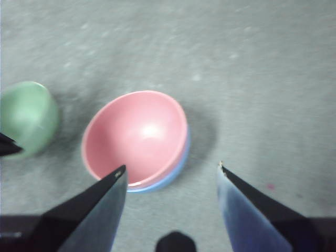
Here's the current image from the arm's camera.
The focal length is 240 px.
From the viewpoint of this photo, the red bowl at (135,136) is 0.399 m away.
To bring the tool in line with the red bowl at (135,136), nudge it left.
